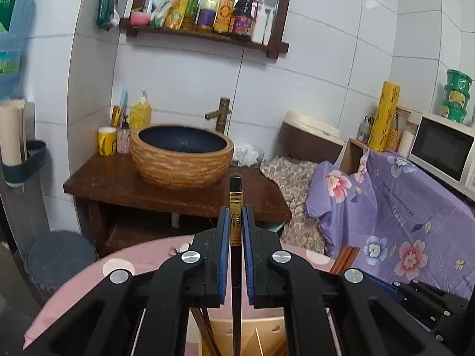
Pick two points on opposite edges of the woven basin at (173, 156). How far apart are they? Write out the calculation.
Physical size ~ 34.3 cm
Edge pixels: (130, 151), (230, 163)
Size in pixels = sqrt((230 - 130)**2 + (163 - 151)**2) = 101 px
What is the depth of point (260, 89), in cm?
107.3
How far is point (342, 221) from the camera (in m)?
0.74
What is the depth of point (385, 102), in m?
0.96
